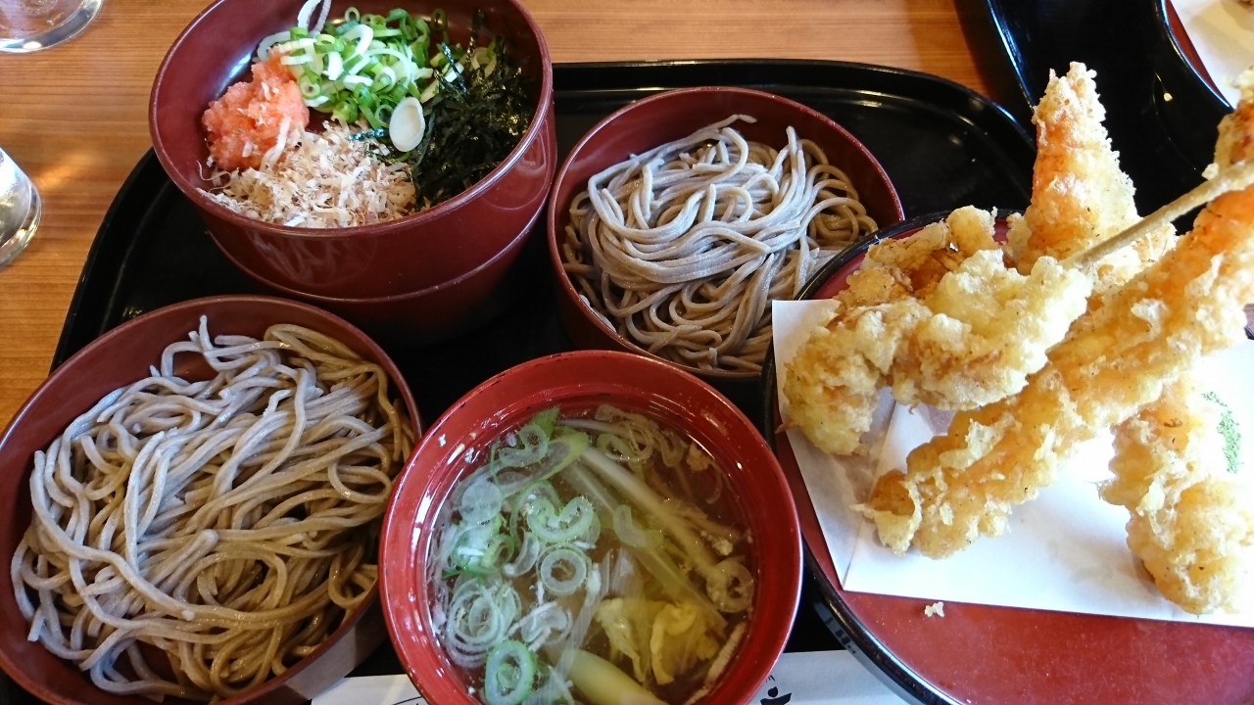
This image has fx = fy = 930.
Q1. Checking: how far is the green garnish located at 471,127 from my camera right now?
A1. Approx. 31.9cm.

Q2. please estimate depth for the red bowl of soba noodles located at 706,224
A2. Approx. 32.8cm.

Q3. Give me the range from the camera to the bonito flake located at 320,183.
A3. Approx. 30.7cm.

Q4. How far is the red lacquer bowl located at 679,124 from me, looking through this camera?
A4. Approx. 35.1cm.

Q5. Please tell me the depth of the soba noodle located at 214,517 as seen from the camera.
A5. Approx. 26.7cm.

